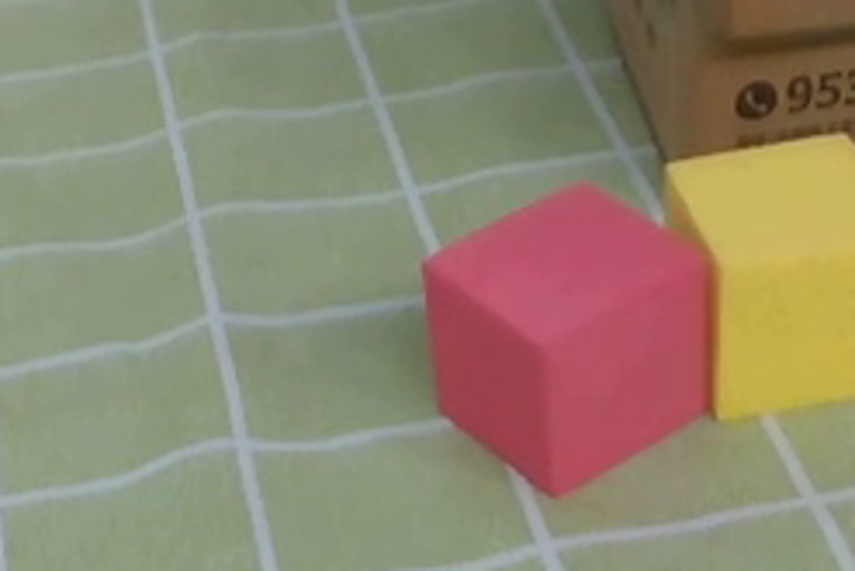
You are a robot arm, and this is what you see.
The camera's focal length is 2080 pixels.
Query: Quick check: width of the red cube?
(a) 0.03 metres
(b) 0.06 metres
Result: b
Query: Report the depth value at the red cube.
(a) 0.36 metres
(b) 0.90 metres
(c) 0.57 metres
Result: a
